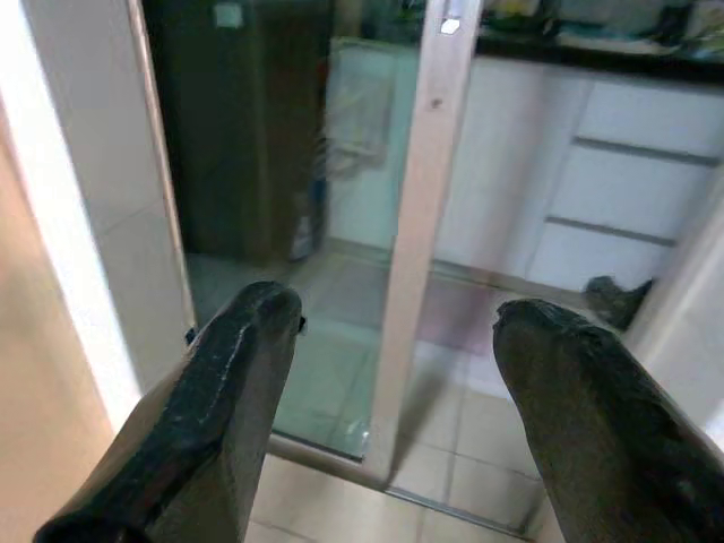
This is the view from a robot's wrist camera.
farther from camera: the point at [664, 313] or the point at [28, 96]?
point at [664, 313]
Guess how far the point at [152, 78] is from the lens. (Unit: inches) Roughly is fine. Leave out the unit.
23
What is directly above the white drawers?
A dark countertop is directly above the white drawers.
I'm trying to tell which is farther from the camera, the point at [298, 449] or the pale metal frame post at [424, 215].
point at [298, 449]
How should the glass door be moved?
Push gently on its metal frame and slide it slowly along its track, without pressing hard on the glass.
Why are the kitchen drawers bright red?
The drawers aren't red; they're white.
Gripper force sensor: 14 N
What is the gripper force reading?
14 N
